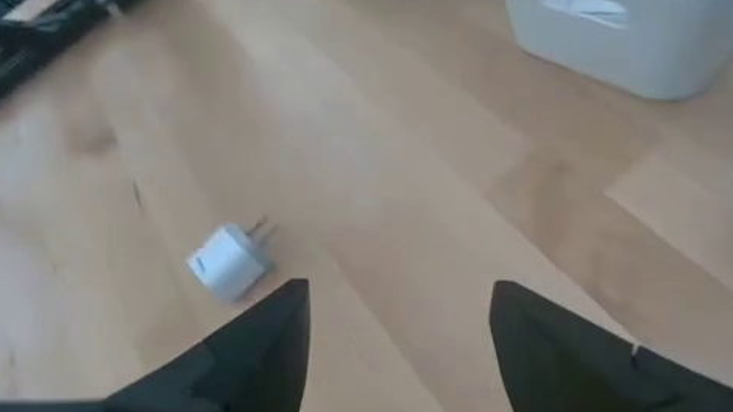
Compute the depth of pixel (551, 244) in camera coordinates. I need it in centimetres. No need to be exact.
28 cm

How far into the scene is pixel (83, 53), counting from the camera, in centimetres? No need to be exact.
56 cm

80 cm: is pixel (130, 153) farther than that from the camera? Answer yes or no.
no

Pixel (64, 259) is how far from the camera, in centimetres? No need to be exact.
40 cm

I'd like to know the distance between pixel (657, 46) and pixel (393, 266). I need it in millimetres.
182 mm

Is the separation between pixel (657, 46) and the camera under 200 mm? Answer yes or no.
no

